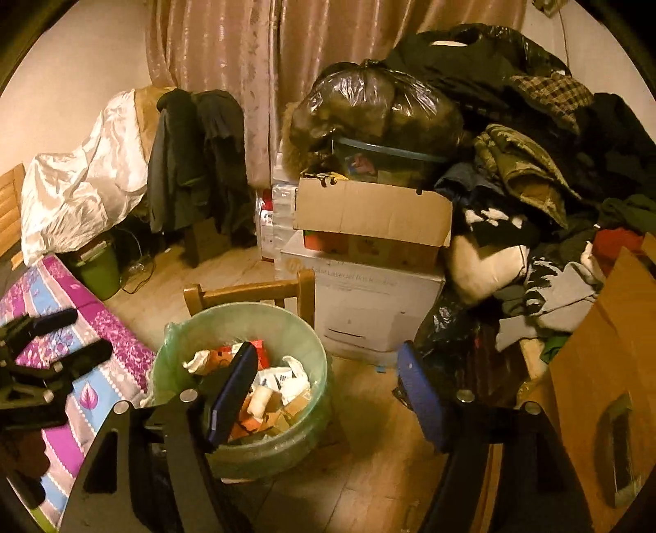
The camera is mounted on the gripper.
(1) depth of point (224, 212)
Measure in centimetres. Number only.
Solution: 127.7
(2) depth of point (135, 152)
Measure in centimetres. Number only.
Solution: 100.1
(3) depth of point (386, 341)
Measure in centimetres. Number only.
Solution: 83.0
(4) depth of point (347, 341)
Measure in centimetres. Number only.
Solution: 87.7
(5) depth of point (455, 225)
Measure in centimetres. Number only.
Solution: 59.2
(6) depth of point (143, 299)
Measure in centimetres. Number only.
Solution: 111.9
